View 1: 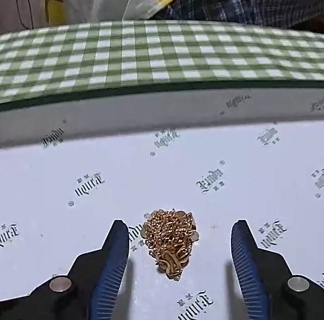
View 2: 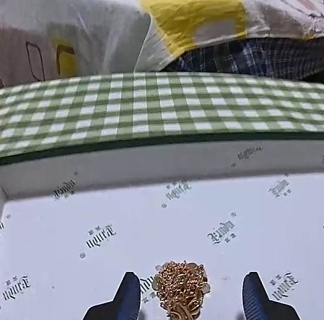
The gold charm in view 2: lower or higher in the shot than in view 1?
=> lower
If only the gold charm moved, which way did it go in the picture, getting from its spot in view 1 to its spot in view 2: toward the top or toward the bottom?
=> toward the bottom
